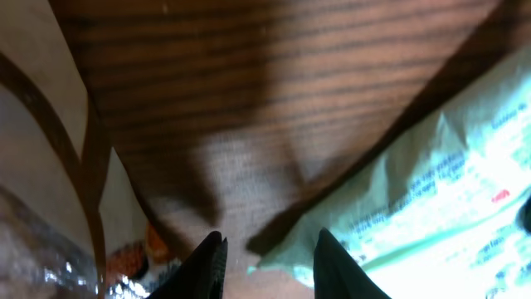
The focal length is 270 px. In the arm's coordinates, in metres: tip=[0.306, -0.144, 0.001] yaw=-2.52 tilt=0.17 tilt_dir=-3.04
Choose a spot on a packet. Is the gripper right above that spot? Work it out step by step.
Packet: at (419, 217)
Spot straight below the gripper: (260, 222)
Error right in the image ≈ 0.052 m
Error up in the image ≈ 0.013 m
Image right, in the arm's axes = (cos(yaw), sin(yaw)) = (cos(-2.52), sin(-2.52)) = (-0.813, -0.582)
Image up, in the arm's axes = (-sin(yaw), cos(yaw)) = (0.582, -0.813)
Move = error right × image right + error up × image up = 0.052 × (-0.813, -0.582) + 0.013 × (0.582, -0.813) = (-0.035, -0.041) m
Target = tip + move = (0.306, -0.144) + (-0.035, -0.041) = (0.271, -0.185) m
Distance to move = √((-0.035)² + (-0.041)²) = 0.054 m
Lined up (within 0.02 m)? 0.054 ≥ 0.02, so no
